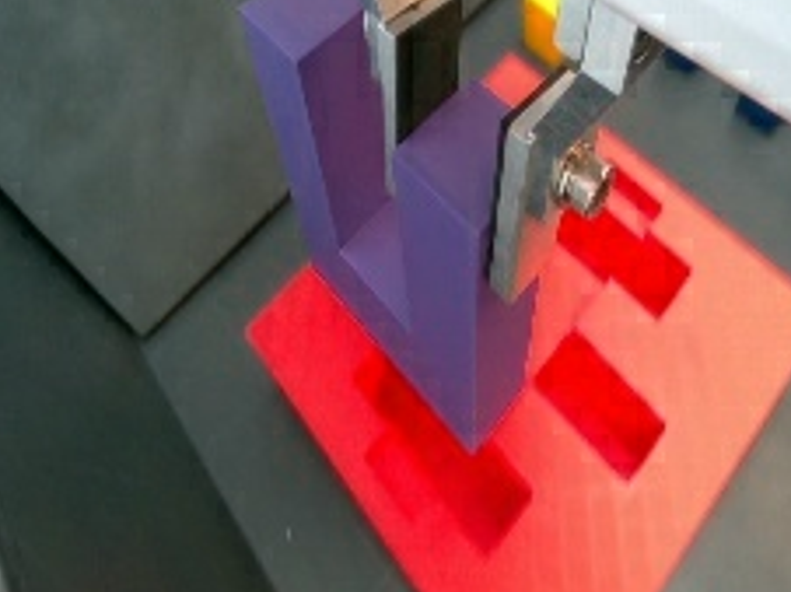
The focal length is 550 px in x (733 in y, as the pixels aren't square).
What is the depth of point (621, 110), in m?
0.427
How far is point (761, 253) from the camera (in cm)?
36.8
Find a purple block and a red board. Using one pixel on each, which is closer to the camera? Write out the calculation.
Purple block: pixel (411, 264), depth ≈ 16.9 cm
Red board: pixel (663, 345), depth ≈ 29.3 cm
Compare the depths: 16.9 < 29.3
Closer: purple block
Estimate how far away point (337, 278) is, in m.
0.240
